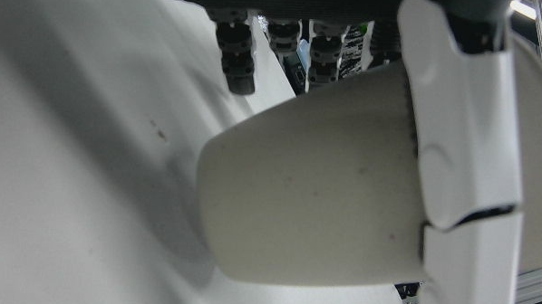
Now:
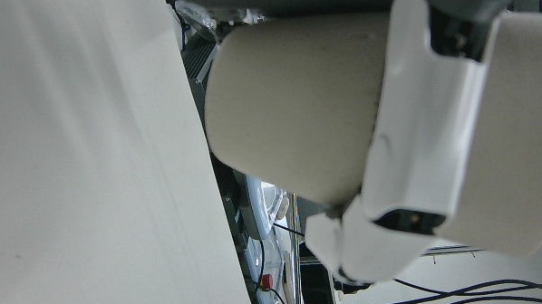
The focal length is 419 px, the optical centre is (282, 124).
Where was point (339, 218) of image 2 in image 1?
on the gripper
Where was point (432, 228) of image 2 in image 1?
on the gripper
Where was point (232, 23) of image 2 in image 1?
on the gripper
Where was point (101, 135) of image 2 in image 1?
hidden
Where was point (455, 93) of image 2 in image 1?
moved
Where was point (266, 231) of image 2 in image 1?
hidden
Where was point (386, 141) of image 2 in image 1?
moved
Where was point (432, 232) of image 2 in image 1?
on the gripper
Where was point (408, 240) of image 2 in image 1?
on the gripper
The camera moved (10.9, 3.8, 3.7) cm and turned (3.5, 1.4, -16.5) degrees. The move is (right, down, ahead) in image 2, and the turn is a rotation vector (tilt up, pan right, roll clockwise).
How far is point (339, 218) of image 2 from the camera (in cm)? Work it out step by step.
In image 1: it moves with the camera, so can't triangulate
Estimated depth ≈ 11.1 cm
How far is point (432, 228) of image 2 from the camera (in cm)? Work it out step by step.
In image 1: it moves with the camera, so can't triangulate
Estimated depth ≈ 8.4 cm
